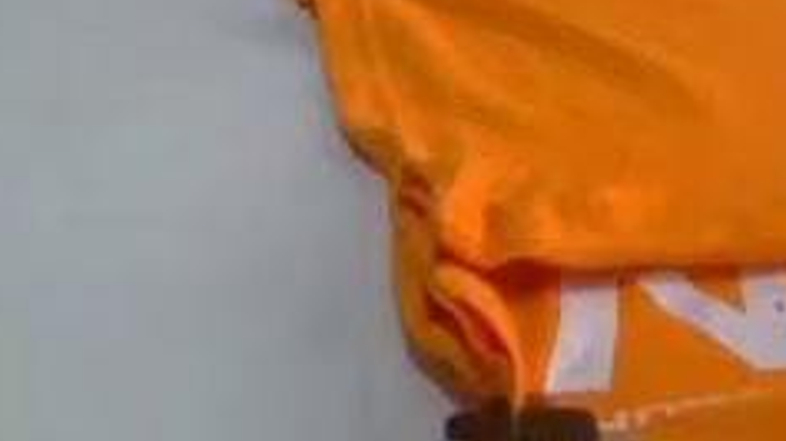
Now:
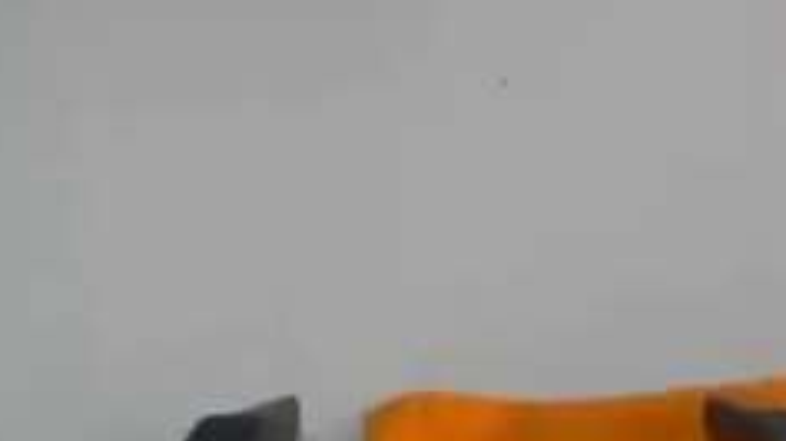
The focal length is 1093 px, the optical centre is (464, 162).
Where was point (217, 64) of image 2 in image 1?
out of view
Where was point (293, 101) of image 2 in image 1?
out of view
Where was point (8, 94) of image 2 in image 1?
out of view
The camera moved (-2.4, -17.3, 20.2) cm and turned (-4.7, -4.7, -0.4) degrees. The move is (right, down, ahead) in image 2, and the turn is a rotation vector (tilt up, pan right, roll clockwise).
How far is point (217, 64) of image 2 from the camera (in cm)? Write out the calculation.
Same point in image 1: out of view, so can't triangulate
Depth by eye ≈ 34.8 cm
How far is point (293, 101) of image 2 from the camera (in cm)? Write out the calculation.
Same point in image 1: out of view, so can't triangulate
Depth by eye ≈ 33.1 cm
